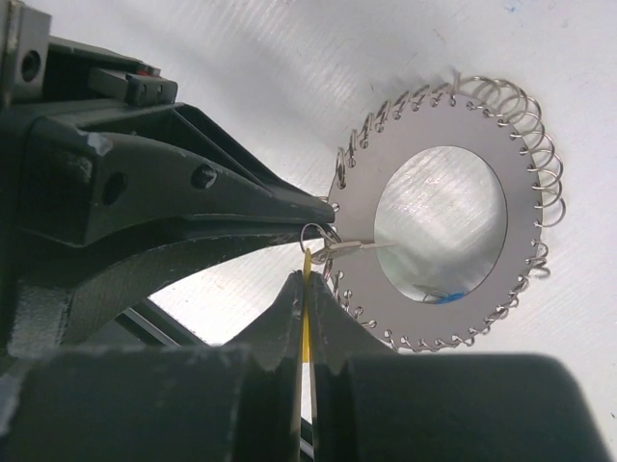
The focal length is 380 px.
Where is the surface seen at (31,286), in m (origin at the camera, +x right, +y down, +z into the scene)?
(-0.059, 0.011, 0.080)

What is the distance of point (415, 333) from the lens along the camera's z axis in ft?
0.839

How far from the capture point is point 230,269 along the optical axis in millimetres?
281

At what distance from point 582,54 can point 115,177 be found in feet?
0.823

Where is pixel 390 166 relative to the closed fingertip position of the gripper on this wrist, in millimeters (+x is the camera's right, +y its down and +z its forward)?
(52, -60, 83)

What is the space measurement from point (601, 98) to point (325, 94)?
16.1cm

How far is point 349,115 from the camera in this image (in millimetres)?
233

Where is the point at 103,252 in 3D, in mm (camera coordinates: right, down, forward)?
(-49, 4, 90)

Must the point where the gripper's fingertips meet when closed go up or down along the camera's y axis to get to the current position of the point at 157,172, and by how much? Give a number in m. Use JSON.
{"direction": "up", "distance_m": 0.032}

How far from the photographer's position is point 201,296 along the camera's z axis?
293 mm

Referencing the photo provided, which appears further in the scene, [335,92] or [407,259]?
[407,259]

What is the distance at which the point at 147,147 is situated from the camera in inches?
3.29

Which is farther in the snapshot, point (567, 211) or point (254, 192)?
point (567, 211)

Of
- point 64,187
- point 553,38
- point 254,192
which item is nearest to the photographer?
point 64,187

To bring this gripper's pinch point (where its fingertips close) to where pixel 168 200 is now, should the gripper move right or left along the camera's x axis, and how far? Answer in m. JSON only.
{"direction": "left", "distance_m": 0.036}

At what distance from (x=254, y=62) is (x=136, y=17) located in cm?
7.4

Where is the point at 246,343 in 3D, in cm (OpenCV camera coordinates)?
(-1.3, 2.3, 8.0)

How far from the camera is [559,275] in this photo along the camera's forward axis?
0.261m

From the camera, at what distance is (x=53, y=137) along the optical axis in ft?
0.234

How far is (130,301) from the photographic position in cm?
10.3

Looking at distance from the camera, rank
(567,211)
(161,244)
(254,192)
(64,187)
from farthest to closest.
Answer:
1. (567,211)
2. (254,192)
3. (161,244)
4. (64,187)

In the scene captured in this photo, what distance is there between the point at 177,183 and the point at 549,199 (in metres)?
0.237

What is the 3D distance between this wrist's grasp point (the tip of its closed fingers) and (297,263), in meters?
0.125

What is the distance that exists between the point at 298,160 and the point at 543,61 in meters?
0.153

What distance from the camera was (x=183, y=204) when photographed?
0.107 metres

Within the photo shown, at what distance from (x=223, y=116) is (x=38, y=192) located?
0.581 ft

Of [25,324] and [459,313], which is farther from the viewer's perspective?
[459,313]
